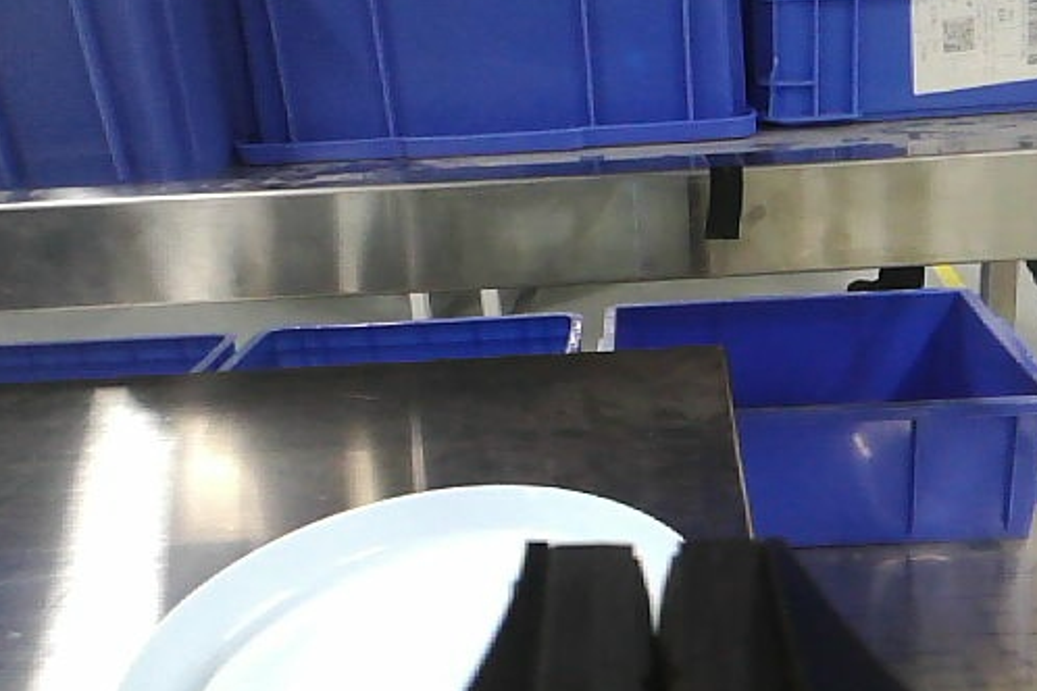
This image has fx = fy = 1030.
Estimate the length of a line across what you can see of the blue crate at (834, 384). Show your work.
Physical span: about 29.9 cm
Edge pixels: (830, 297), (842, 544)
Span in the image = sqrt((842 - 830)^2 + (544 - 297)^2) = 247 px
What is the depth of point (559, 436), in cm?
48.8
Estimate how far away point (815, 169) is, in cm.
52.7
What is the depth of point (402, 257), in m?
0.55
